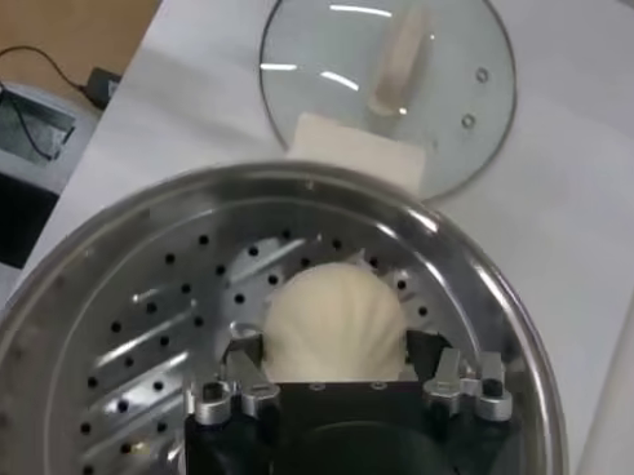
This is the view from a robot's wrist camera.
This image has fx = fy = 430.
closer to camera: point (115, 313) or point (419, 447)? Reply in plain English. Point (419, 447) is the nearer one.
Camera distance of point (172, 309)? Report lengths in cm. Reply in plain English. It's about 27.4 centimeters away.
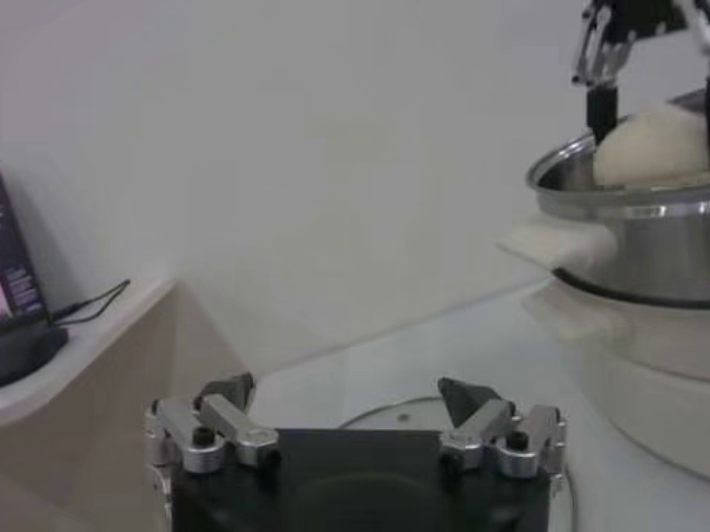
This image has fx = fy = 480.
closer to camera: point (149, 96) or point (702, 324)? Reply in plain English. Point (702, 324) is the nearer one.
Camera distance of point (10, 321)? Report lengths in cm. Reply in plain English. It's about 68.6 centimeters away.
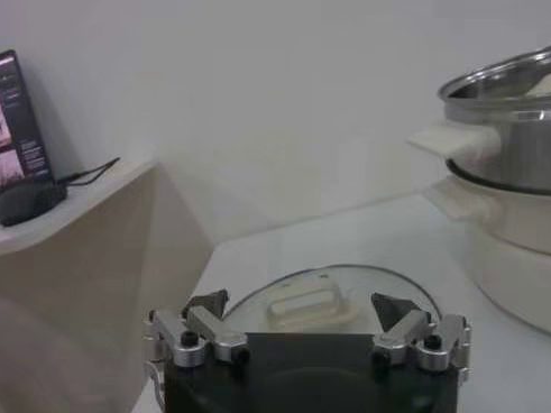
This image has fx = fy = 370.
closer to camera: point (503, 335) or point (75, 369)? Reply in plain English. Point (503, 335) is the nearer one.
Camera distance of point (352, 210)? Report lengths in cm. Reply in plain English. It's about 70.6 centimeters away.
